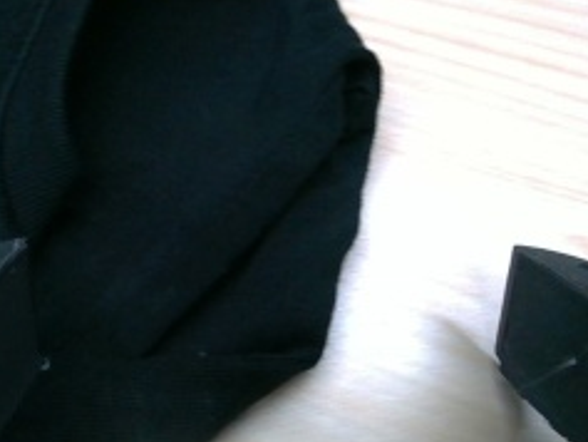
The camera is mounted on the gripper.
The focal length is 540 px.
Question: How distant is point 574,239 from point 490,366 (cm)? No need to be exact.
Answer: about 4 centimeters

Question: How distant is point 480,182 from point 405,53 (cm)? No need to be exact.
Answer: about 4 centimeters

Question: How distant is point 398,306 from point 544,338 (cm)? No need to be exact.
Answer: about 3 centimeters

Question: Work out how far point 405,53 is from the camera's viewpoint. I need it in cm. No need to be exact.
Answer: about 15 centimeters

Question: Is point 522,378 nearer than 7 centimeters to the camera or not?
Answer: no

